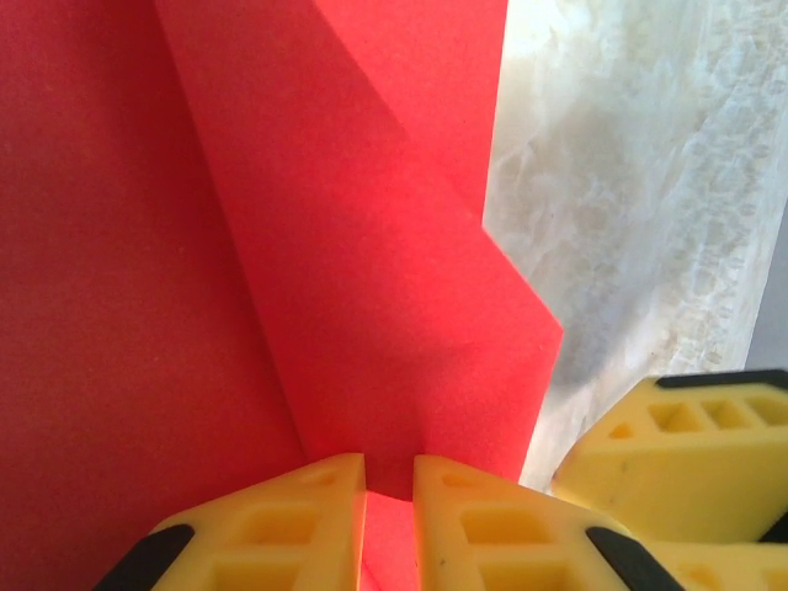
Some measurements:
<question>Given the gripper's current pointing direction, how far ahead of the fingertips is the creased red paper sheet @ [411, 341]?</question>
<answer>About 8 mm, forward only.</answer>
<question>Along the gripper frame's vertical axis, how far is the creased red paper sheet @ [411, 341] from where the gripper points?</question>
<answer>It's 25 mm up.</answer>
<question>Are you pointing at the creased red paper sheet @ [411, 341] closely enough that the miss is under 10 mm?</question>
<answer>No</answer>
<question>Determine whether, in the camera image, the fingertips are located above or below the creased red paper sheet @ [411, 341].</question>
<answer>In the camera image, the fingertips are below the creased red paper sheet @ [411, 341].</answer>
